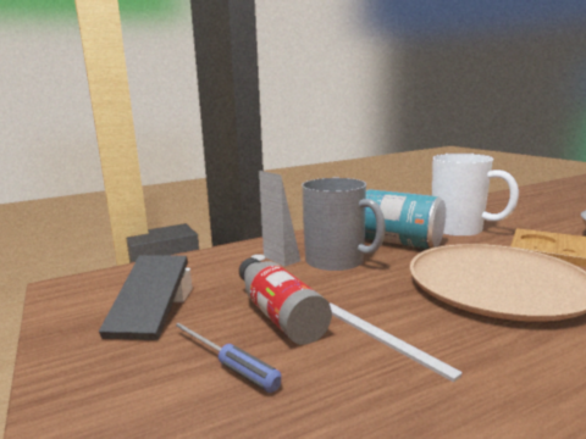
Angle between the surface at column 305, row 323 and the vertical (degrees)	0°
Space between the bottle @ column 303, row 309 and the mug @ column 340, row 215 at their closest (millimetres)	80mm
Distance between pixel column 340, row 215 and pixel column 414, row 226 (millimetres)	121mm
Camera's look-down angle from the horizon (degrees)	17°
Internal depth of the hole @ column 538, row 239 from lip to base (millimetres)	6mm
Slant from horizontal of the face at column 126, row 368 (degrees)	0°
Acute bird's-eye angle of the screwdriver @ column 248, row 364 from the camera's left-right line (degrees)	42°
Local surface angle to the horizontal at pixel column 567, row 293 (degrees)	1°
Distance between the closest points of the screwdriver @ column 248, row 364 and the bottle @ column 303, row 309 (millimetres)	39mm
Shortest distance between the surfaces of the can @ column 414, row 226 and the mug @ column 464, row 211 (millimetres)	32mm
